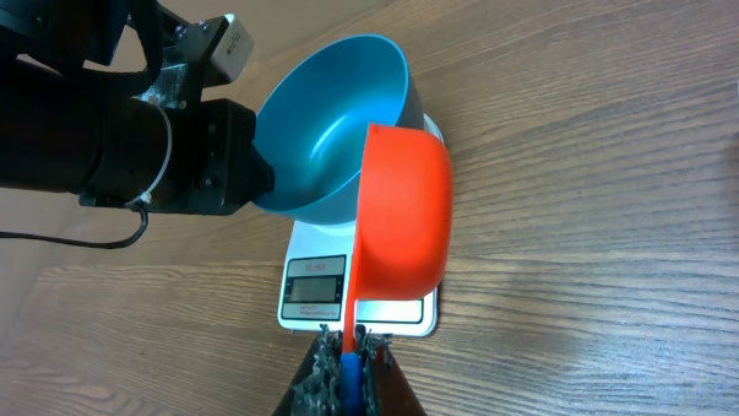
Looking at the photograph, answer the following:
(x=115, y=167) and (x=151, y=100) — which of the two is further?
(x=151, y=100)

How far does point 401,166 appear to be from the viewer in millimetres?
118

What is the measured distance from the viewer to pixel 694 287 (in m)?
0.225

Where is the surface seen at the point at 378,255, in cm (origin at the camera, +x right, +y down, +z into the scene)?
(0.2, 1.4, 11.4)

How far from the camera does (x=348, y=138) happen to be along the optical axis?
38.0 cm

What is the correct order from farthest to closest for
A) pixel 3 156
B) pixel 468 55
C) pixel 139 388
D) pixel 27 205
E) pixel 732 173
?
pixel 27 205, pixel 139 388, pixel 468 55, pixel 732 173, pixel 3 156

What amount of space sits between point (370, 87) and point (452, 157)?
3.79 inches

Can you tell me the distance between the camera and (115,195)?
201mm

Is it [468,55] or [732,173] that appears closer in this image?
[732,173]

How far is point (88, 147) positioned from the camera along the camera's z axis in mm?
177

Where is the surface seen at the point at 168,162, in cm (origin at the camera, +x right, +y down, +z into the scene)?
(-10.9, -2.5, 21.3)

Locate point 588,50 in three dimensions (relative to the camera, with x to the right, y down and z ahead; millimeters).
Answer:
(182, -130, 333)

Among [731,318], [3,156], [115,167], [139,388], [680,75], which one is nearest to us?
[3,156]

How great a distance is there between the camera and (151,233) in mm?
600

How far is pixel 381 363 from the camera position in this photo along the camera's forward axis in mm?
76

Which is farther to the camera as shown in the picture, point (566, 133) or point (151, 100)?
point (566, 133)

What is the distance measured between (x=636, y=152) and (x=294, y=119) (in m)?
0.281

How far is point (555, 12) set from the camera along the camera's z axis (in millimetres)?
370

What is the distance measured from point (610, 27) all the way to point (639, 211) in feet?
0.561

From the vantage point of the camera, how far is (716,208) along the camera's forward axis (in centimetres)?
23.6

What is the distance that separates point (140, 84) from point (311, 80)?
0.190m

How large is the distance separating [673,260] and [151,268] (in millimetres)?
584

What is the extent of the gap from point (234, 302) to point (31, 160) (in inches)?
11.42
